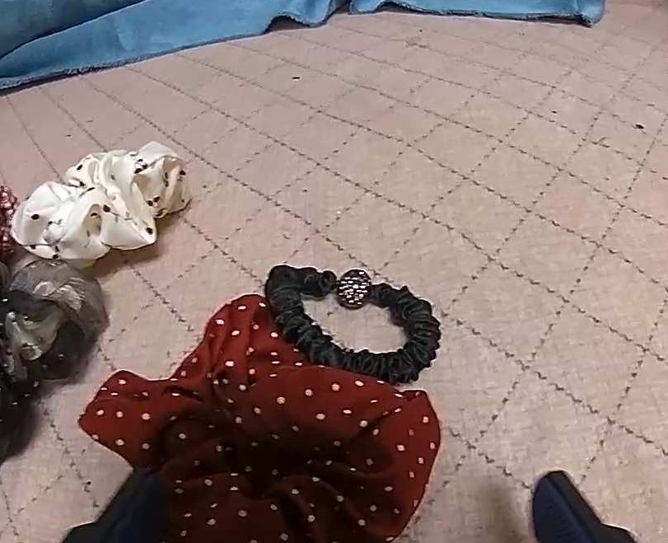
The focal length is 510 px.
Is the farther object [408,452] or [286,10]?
[286,10]

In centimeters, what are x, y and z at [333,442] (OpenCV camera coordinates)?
(0.0, 4.1, 11.7)

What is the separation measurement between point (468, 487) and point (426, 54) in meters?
0.284

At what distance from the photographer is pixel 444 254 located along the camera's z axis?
19.6cm

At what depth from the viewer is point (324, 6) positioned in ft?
1.313

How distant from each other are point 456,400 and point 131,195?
0.149m

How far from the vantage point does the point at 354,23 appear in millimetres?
380

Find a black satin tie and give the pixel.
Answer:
(357, 333)

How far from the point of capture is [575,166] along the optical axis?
22.1 centimetres

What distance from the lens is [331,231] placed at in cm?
21.5

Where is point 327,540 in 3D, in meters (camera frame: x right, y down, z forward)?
(-0.002, 0.060, 0.103)

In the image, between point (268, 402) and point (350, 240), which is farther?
point (350, 240)

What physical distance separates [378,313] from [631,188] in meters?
0.138

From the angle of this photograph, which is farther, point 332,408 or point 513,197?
point 513,197

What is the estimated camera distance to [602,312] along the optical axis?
16.5 cm

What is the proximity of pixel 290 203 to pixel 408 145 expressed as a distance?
0.223 ft

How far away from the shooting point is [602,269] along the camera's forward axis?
6.99 inches

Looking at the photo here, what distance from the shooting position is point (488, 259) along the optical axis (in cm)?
19.1

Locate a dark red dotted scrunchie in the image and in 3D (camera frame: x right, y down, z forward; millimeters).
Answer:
[291,466], at (-11, 51, 125)
